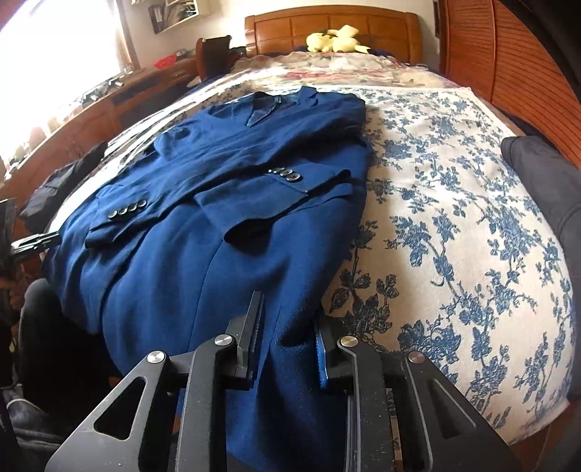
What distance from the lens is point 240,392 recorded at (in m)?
0.098

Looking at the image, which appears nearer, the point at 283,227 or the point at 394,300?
the point at 394,300

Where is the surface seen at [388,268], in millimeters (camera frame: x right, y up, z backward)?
(74, -19, -148)

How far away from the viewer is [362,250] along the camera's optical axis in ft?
0.534

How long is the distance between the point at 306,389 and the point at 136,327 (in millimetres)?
136

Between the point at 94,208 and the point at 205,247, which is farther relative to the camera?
the point at 94,208

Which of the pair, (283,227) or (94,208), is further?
(94,208)

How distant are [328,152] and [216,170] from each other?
0.462ft

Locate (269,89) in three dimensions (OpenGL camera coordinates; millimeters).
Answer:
(-53, 519, -639)

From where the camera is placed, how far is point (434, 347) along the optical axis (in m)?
0.101

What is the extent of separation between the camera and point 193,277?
0.513 feet

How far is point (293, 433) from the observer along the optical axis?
80mm

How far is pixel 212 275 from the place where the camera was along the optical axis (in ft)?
0.503

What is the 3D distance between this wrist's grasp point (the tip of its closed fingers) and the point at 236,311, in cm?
3.3

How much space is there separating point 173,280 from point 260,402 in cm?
11.1

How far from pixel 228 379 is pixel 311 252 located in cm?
9.2

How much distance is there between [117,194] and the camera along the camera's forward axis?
264mm

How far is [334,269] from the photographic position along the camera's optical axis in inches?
5.34

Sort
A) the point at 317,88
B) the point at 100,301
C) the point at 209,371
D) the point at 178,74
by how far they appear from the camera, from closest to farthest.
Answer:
the point at 209,371, the point at 100,301, the point at 317,88, the point at 178,74

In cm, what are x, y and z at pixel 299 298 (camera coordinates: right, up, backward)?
(0.8, -3.0, -11.2)

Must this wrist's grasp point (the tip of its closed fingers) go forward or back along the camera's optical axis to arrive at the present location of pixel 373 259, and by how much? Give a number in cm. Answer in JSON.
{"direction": "forward", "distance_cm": 2.6}

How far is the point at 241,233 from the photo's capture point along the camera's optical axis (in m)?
0.174

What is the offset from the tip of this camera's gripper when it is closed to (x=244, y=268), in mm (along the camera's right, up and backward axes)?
(-29, 18, -25)

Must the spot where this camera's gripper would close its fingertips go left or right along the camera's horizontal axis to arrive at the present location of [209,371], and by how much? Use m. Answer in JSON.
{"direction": "left", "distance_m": 0.025}

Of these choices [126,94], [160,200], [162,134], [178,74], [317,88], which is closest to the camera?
[160,200]

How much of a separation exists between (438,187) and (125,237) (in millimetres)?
376

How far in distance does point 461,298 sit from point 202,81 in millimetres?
1603
